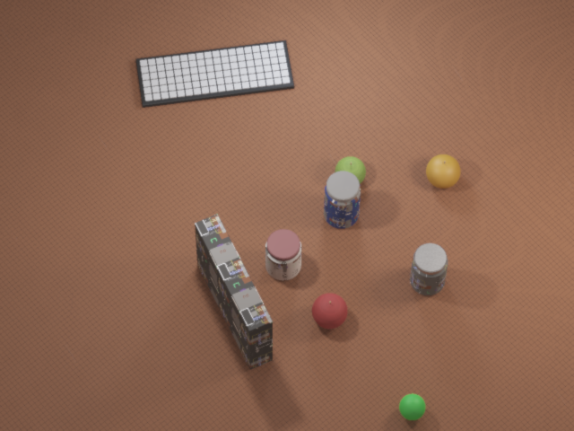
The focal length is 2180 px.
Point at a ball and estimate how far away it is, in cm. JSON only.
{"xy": [412, 407], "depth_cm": 465.6}
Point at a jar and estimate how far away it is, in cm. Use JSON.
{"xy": [283, 254], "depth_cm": 477.0}
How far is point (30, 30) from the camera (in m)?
5.171
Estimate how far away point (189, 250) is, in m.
4.893
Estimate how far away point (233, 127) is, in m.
5.047
